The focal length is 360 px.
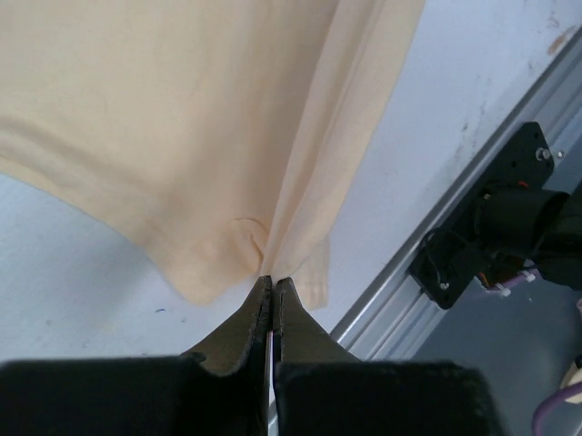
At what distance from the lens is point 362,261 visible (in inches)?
11.85

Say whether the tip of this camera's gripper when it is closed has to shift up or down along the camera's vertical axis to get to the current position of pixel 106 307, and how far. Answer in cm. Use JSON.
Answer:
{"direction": "down", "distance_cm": 2.9}

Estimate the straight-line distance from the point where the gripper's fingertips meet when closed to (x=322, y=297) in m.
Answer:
0.148

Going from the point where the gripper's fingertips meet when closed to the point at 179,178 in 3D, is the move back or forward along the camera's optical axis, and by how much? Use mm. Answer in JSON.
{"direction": "forward", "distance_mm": 67}

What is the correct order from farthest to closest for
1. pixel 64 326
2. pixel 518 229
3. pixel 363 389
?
1. pixel 518 229
2. pixel 64 326
3. pixel 363 389

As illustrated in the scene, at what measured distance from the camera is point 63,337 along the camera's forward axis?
8.28 inches

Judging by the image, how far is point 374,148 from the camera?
0.283 metres

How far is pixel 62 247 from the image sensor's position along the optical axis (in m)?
0.200

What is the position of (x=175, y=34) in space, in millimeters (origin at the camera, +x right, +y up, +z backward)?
(-69, 105, -198)

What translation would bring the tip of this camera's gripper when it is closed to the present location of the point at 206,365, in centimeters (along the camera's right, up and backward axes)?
(-0.8, -0.2, 8.4)

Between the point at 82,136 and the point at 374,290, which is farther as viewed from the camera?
the point at 374,290

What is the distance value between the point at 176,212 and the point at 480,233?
0.877 feet

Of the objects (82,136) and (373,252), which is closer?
(82,136)

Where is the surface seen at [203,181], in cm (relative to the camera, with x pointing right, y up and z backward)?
(-5.9, 2.5, -22.3)

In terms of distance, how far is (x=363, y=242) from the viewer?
0.976ft

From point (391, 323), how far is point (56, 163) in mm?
287

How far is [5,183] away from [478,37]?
36.4 centimetres

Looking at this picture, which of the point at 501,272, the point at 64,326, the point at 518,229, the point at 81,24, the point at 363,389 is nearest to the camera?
the point at 363,389

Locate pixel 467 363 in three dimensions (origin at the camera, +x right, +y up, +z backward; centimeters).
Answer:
(19.0, -15.9, -39.1)

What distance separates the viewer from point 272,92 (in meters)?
0.229

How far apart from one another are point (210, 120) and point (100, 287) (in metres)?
0.122

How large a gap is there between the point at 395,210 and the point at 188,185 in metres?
0.175

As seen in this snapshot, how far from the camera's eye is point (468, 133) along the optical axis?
327 mm

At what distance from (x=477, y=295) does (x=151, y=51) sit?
0.370 metres

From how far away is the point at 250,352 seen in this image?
0.242 ft

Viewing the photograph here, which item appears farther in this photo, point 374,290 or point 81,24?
point 374,290

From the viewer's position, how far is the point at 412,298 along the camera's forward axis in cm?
33.4
